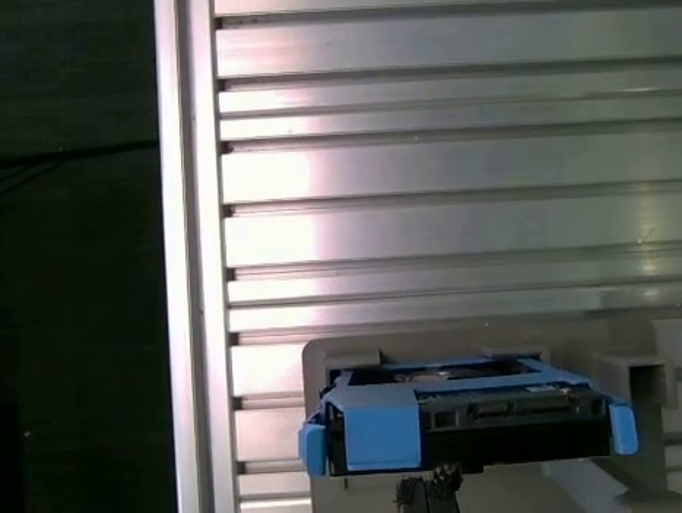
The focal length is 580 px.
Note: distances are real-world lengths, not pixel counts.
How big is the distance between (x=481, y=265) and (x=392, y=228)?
0.196ft

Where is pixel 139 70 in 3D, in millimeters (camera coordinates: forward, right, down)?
(1206, -403, -372)

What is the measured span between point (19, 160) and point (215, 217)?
840 mm

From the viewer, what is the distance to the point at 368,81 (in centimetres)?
36.5

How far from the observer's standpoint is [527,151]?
1.168ft

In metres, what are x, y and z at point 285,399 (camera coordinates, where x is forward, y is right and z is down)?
(0.356, -0.034, 0.088)

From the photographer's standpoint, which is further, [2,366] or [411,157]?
[2,366]

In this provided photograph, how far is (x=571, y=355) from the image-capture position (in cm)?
34.1

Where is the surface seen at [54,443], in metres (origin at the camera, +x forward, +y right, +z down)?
(1.174, -0.564, 0.371)

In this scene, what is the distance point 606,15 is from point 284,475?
353 millimetres

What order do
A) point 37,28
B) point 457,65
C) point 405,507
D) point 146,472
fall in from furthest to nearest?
point 37,28
point 146,472
point 457,65
point 405,507

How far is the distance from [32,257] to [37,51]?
0.419 meters

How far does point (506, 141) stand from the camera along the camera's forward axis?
35.7 centimetres

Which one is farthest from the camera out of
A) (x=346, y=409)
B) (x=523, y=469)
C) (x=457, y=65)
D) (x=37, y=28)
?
(x=37, y=28)

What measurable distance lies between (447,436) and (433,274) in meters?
0.167

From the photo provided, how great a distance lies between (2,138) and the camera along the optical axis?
1.231 m

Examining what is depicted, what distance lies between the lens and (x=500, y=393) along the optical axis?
21.3cm

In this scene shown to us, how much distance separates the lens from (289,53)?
1.212 feet

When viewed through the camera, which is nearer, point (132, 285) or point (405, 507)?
point (405, 507)

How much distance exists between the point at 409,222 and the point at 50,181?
1061 millimetres

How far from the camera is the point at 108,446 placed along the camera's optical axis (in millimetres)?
1164

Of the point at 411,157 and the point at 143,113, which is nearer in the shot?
the point at 411,157

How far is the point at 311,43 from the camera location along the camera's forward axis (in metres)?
0.369
